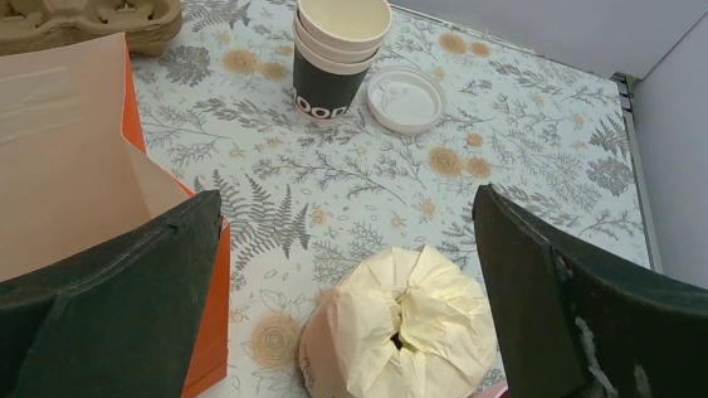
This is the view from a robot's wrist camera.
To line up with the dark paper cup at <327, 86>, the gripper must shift left.
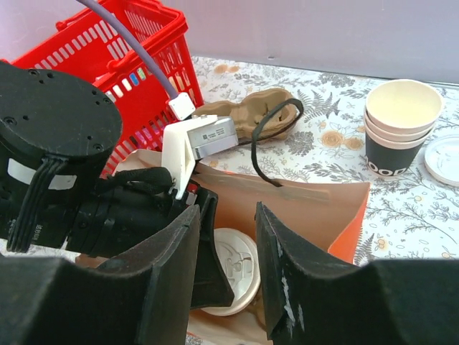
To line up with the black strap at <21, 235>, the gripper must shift left.
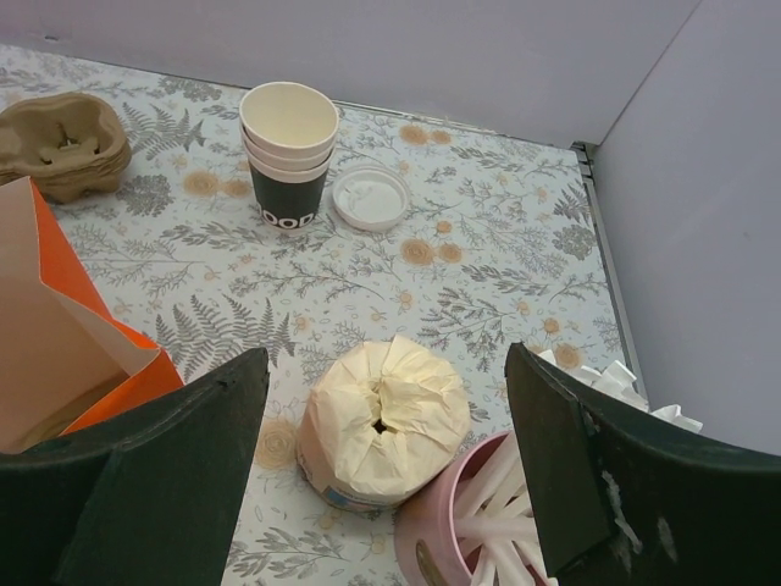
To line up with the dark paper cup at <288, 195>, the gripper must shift left.
